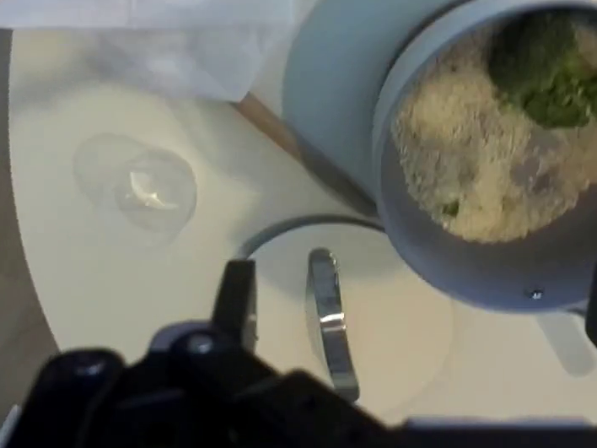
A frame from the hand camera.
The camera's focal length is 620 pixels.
> what is distance of the spot at (225, 232) to the camera
Use inches.
20.9
> what is distance of the spot at (237, 117) to the camera
Use inches.
19.1
> what is distance of the spot at (180, 165) to the camera
Use inches.
20.0
> what is distance of the spot at (397, 263) to the camera
Use inches.
20.6
> what is distance of the spot at (15, 398) to the camera
Use inches.
64.0
> what is distance of the spot at (257, 204) to the camera
Use inches.
20.4
